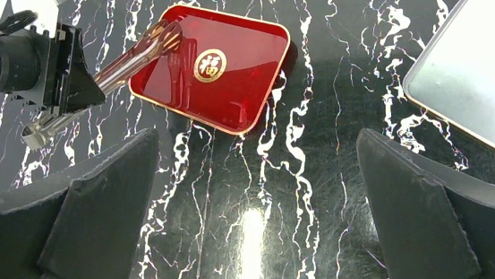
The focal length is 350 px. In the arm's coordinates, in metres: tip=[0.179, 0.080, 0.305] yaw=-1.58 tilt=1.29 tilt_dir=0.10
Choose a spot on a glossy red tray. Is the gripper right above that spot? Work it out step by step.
Glossy red tray: pixel (216, 82)
Where the gripper would land: (352, 202)
Gap right in the picture ≈ -0.180 m
Gap up in the picture ≈ 0.178 m
Picture right, in the arm's axes = (cos(yaw), sin(yaw)) = (cos(-1.58), sin(-1.58)) = (-0.009, -1.000)
Picture up, in the arm's axes = (-sin(yaw), cos(yaw)) = (1.000, -0.009)
Move = gap right × picture right + gap up × picture up = -0.180 × (-0.009, -1.000) + 0.178 × (1.000, -0.009) = (0.180, 0.178) m
Target = tip + move = (0.179, 0.080) + (0.180, 0.178) = (0.359, 0.258) m
Distance to move = √(0.180² + 0.178²) = 0.253 m
Lined up (within 0.02 m)? 0.253 ≥ 0.02, so no
